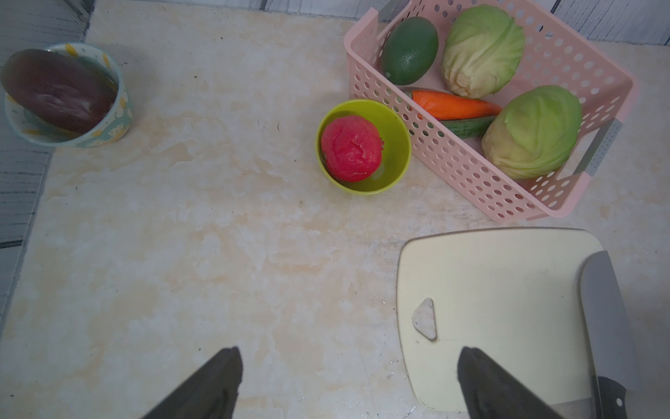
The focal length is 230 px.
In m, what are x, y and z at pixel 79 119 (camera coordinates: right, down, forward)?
(-0.285, -0.103, 0.254)

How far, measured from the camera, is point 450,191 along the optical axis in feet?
1.03

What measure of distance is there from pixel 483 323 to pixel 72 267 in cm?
48.6

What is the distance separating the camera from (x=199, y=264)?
278 mm

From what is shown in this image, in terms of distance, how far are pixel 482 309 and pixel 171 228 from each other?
391 millimetres

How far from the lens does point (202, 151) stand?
0.31m

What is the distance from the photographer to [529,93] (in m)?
0.26

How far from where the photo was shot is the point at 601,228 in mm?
318

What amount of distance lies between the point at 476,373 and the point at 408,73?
1.063 feet

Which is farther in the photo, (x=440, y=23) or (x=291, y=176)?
(x=440, y=23)

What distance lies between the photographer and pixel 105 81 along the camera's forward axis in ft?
0.89

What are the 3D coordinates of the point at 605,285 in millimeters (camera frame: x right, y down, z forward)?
(338, 77, 300)

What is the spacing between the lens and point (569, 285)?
0.30m

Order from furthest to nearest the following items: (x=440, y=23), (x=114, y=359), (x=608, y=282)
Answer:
(x=440, y=23) > (x=608, y=282) > (x=114, y=359)

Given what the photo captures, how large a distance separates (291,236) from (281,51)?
0.26m

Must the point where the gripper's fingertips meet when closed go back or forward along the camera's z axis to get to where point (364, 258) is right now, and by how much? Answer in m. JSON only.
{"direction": "forward", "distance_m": 0.196}

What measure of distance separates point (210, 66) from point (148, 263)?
0.854 ft

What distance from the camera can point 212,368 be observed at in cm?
7.9

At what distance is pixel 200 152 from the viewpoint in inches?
12.03

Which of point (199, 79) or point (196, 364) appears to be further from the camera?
point (199, 79)

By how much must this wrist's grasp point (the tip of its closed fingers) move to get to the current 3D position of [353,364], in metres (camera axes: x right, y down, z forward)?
(0.012, 0.102, 0.172)

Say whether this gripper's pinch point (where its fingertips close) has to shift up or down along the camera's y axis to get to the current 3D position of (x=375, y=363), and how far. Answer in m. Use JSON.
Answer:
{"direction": "down", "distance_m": 0.103}

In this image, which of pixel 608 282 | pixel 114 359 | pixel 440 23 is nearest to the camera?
pixel 114 359

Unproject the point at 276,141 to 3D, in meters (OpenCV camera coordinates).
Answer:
(-0.088, -0.099, 0.315)

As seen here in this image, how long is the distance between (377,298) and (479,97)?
280mm

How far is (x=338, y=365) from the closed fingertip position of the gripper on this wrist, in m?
0.20

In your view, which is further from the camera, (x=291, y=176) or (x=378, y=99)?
(x=291, y=176)
